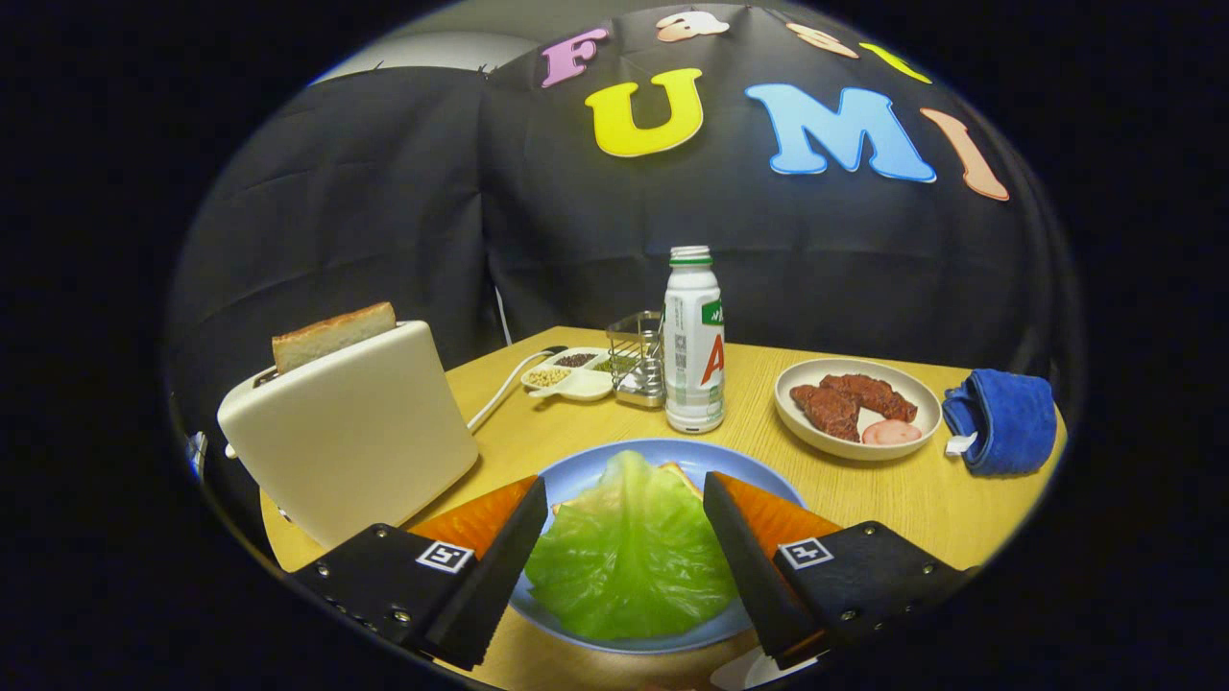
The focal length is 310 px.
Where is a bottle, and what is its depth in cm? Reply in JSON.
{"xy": [693, 341], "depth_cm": 27.2}
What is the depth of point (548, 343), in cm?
68.2
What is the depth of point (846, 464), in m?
0.222
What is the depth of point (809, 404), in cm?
29.9
